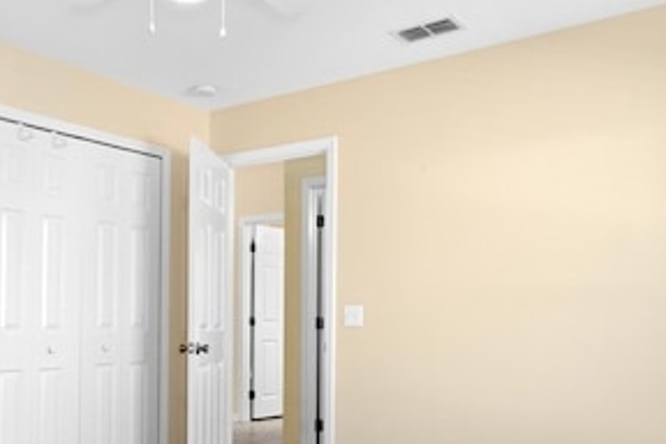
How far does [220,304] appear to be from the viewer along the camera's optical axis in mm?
4575

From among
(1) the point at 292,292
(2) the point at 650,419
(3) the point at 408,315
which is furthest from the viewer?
(1) the point at 292,292

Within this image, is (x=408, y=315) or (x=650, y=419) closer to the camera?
(x=650, y=419)

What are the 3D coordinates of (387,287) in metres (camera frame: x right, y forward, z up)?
(0.29, 4.17, -0.38)

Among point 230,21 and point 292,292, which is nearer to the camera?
point 230,21

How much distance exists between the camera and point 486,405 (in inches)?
149

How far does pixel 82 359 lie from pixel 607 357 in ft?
8.81

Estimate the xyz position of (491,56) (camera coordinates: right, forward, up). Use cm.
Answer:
(78, 401, 82)

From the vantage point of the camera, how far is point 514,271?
3804 millimetres

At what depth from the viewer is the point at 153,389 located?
4.36 metres

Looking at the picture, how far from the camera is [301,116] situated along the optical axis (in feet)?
15.1

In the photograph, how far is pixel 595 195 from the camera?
364 cm

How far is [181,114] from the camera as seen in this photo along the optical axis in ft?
15.8

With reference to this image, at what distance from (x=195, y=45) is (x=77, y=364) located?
5.99ft

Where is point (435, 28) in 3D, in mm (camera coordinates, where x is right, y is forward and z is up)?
(465, 3751, 901)

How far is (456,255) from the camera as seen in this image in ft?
13.1

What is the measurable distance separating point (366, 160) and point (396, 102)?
0.35 m

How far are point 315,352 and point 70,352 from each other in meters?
2.41

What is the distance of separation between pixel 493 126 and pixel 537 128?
0.73 feet

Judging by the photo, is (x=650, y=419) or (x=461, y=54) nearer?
(x=650, y=419)

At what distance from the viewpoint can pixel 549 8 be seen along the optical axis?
3.57 m

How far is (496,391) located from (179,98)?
262cm

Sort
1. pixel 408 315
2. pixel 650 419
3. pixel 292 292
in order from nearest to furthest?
pixel 650 419, pixel 408 315, pixel 292 292
